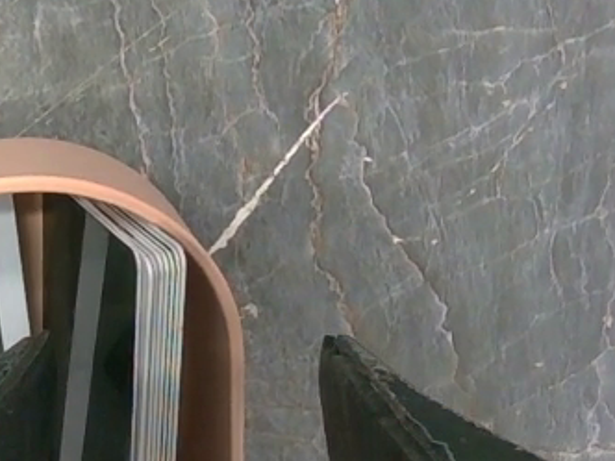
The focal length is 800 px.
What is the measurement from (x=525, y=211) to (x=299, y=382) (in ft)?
0.234

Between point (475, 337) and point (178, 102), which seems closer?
point (178, 102)

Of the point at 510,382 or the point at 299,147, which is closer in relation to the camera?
the point at 299,147

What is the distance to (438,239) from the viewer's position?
20.5cm

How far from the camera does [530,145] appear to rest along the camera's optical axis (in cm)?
20.5

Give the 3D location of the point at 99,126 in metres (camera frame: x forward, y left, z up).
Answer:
(0.170, 0.045, 0.022)

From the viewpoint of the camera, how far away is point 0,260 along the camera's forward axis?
15.6 cm

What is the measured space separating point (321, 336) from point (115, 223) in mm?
82

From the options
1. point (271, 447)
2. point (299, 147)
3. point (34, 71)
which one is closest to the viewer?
point (34, 71)

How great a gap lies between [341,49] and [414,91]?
2.1 centimetres

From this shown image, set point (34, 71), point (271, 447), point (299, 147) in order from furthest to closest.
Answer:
point (271, 447) → point (299, 147) → point (34, 71)

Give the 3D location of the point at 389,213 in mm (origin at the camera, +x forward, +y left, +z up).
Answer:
(199, -19, 4)

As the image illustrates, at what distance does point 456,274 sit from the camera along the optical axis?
0.211 meters

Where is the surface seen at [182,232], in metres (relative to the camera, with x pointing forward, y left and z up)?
(0.136, 0.022, 0.000)

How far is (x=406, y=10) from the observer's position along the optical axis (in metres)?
0.184

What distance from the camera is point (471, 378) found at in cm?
22.2

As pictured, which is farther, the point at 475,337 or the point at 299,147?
the point at 475,337

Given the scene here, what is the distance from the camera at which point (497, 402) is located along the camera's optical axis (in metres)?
0.228

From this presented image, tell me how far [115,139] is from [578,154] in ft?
0.377

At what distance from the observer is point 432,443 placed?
95 mm

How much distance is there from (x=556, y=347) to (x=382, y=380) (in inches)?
4.87

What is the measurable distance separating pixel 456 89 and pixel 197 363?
8.9cm

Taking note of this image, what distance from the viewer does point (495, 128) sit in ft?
0.659
